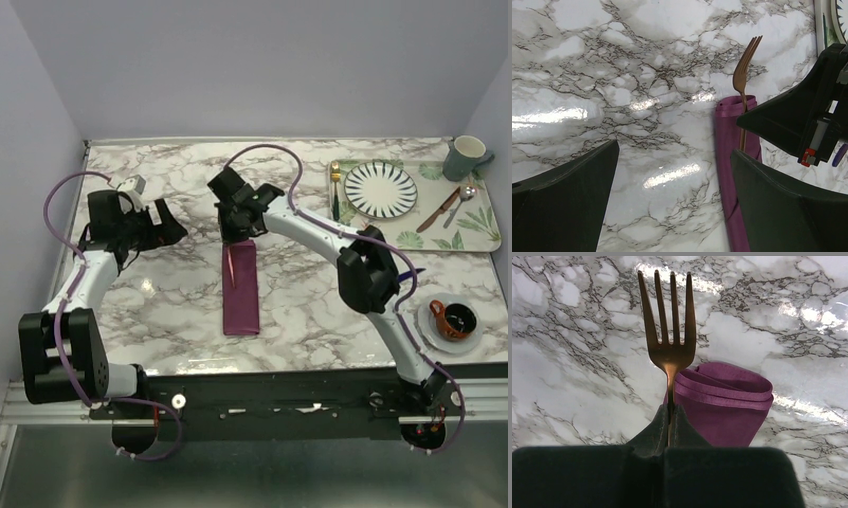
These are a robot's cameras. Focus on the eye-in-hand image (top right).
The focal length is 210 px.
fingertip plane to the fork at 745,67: 11.6 centimeters
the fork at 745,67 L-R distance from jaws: 7.8 centimeters to the right
